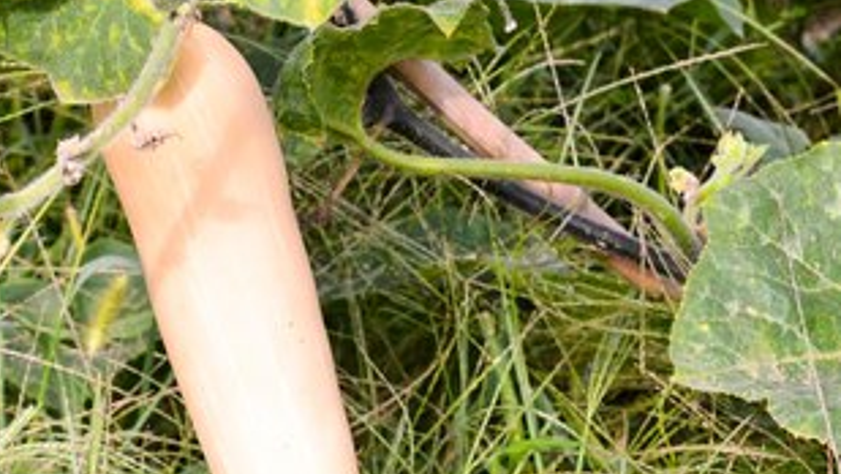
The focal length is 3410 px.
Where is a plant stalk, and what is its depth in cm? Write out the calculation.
Position in the image: (545, 175)
Edges: (360, 140), (687, 224)
Size in pixels = √((687 − 360)² + (224 − 140)²) = 338 px
Actual size ≈ 16.0 cm
Distance = focal length × actual size ÷ size in pixels = 3410 × 16.0 ÷ 338 = 161.4 cm
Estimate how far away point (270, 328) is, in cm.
147.6
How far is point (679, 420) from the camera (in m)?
1.76
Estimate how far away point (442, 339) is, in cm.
180.6
